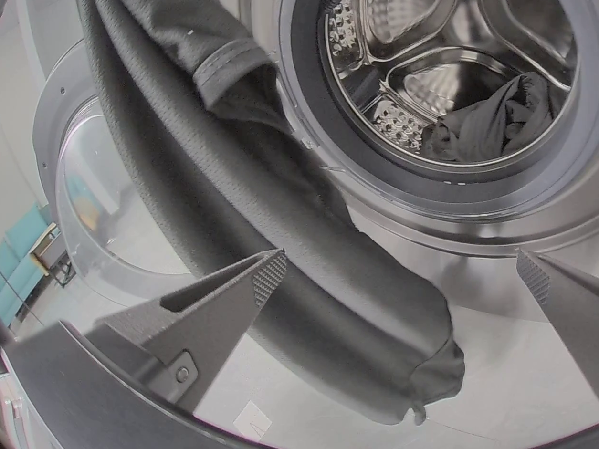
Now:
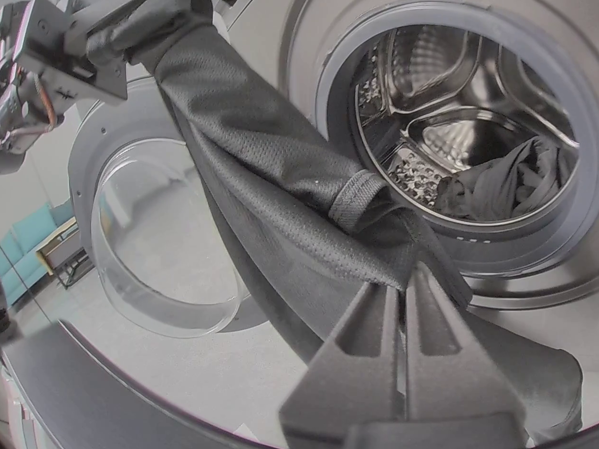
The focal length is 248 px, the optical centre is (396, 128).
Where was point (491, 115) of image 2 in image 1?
[475, 55]
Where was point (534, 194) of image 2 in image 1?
[526, 129]
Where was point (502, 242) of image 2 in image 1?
[492, 182]
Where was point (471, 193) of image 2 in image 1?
[457, 137]
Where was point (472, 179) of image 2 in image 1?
[457, 122]
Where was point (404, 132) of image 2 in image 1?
[384, 82]
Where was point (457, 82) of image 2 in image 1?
[437, 22]
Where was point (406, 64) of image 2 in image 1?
[383, 3]
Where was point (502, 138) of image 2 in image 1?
[487, 85]
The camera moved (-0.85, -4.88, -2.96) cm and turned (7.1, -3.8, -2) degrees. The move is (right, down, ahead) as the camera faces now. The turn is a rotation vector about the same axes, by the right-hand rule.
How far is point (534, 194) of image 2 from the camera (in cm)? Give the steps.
Match in image 1: (526, 129)
Lens distortion: too large to triangulate
Depth by eye ≈ 30.1 cm
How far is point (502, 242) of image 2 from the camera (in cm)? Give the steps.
Match in image 1: (492, 182)
Lens distortion: too large to triangulate
Depth by eye ≈ 30.4 cm
